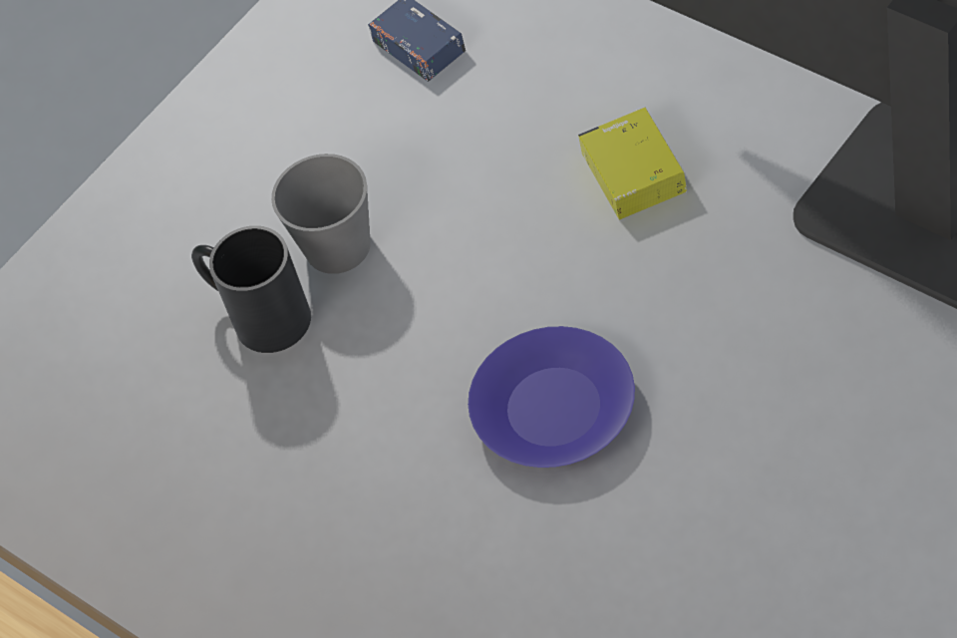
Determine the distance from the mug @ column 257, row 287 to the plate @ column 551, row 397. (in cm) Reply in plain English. Best guess: 27 centimetres.
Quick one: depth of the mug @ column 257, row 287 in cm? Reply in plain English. Around 215 centimetres.
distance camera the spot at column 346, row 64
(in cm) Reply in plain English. Depth: 241 centimetres.
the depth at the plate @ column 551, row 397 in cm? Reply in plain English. Estimated at 215 centimetres.
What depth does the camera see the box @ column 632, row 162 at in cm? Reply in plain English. Close to 225 centimetres.
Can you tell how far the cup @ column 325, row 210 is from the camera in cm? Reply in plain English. It's roughly 229 centimetres from the lens.
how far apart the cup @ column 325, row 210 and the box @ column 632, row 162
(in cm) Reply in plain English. Around 28 centimetres.
